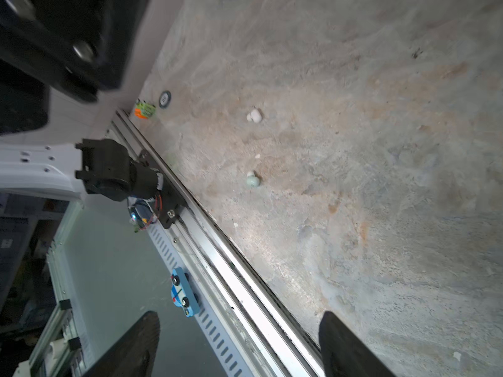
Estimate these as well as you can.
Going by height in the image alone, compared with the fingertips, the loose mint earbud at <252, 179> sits higher.
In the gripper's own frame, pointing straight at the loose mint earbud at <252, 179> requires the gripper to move down.
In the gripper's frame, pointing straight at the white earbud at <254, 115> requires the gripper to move up.
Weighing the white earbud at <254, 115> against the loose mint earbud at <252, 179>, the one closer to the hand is the loose mint earbud.
